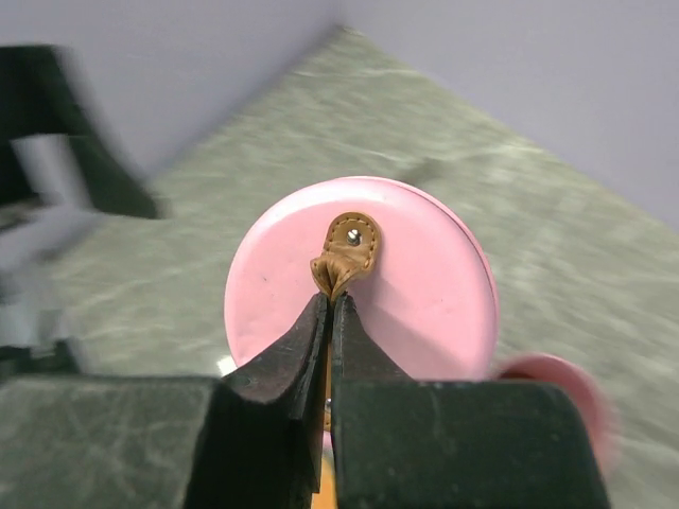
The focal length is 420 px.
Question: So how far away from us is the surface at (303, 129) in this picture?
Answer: Somewhere near 72.6 cm.

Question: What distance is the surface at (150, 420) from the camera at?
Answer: Maybe 3.2 cm.

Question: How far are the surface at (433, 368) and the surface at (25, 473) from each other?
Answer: Straight line: 13.9 cm.

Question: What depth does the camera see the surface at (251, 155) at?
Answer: About 72.7 cm.

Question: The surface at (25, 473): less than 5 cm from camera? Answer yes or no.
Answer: yes

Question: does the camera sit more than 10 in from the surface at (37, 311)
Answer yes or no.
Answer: yes

